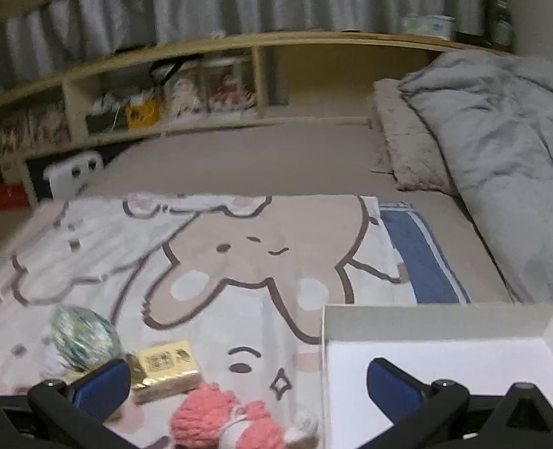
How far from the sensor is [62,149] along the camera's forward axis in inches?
47.38

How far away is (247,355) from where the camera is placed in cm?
37.6

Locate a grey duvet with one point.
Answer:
(514, 152)

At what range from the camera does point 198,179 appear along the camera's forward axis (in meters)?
0.822

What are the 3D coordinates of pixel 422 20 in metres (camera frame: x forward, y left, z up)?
(1.052, -0.508, 0.717)

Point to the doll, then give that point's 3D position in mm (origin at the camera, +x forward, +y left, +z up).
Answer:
(229, 431), at (255, 36, -164)

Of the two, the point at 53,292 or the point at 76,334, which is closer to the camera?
the point at 76,334

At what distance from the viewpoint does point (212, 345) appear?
1.279 ft

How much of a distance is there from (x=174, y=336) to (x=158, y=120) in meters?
1.045

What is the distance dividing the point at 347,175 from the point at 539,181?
1.435 feet

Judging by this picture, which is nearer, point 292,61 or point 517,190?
point 517,190

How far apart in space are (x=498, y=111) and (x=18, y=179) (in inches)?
67.20

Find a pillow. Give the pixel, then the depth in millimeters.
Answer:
[401, 152], 795 millimeters

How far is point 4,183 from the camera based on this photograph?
4.396 feet

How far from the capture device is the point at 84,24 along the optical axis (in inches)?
49.33

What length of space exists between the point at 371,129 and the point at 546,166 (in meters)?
0.607

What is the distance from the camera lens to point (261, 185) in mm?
785

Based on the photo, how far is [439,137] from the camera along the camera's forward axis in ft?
2.355

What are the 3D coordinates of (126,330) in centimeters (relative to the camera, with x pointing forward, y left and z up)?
(40.7, 18.4, -12.6)

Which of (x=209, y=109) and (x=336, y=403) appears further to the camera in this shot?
(x=209, y=109)
